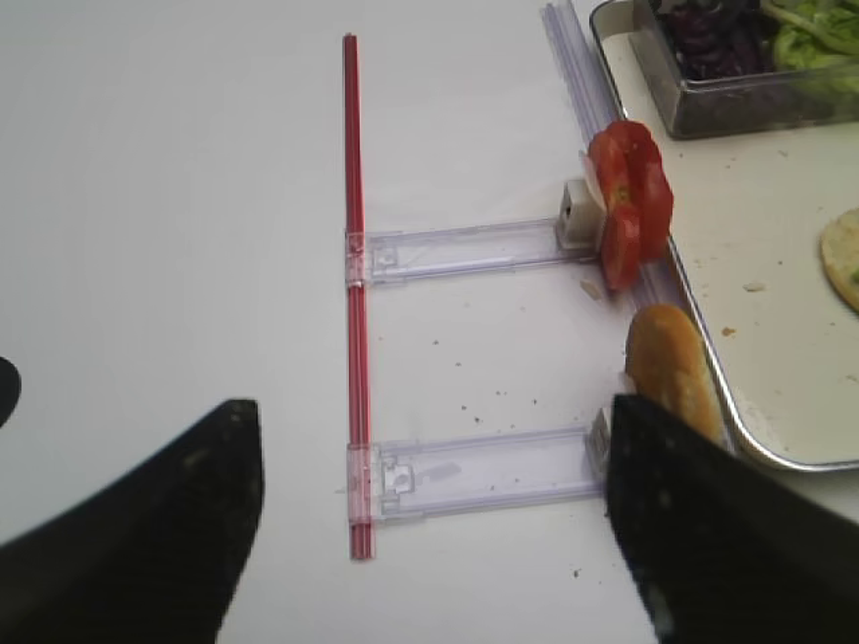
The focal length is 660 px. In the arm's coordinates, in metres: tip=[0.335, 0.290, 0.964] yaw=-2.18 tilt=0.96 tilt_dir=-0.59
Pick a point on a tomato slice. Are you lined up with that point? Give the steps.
Tomato slice: pixel (622, 242)
Going straight down, the gripper lands at: (444, 610)
Gap right in the image ≈ 0.095 m
Gap up in the image ≈ 0.165 m
Image right, in the arm's axes = (cos(yaw), sin(yaw)) = (cos(-2.18), sin(-2.18)) = (-0.572, -0.820)
Image up, in the arm's axes = (-sin(yaw), cos(yaw)) = (0.820, -0.572)
Move = gap right · image right + gap up · image up = 0.095 · (-0.572, -0.820) + 0.165 · (0.820, -0.572) = (0.081, -0.172) m
Target = tip + move = (0.335, 0.290) + (0.081, -0.172) = (0.416, 0.118) m
Length of the move = √(0.081² + (-0.172)²) = 0.190 m
Lined up (within 0.02 m)? 0.190 ≥ 0.02, so no
